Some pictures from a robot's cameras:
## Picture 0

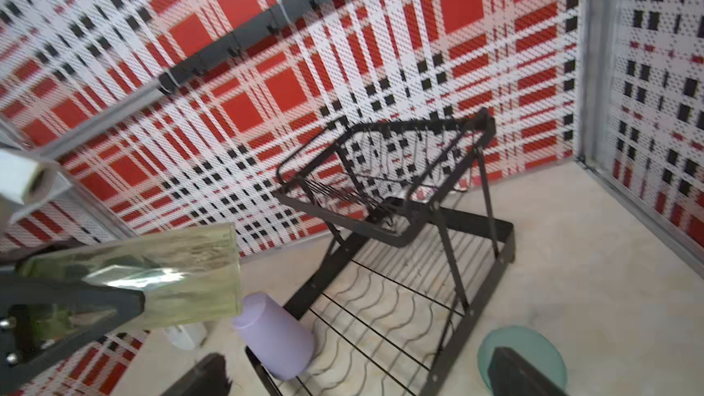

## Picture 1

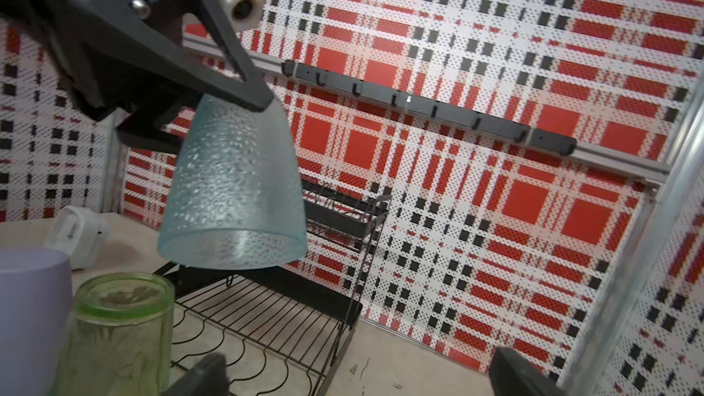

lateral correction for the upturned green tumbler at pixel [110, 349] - left by 169 mm
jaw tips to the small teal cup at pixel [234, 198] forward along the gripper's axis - 60 mm
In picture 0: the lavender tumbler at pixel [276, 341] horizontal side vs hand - left
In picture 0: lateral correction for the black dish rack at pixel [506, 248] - right by 226 mm
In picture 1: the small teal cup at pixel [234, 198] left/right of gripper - left
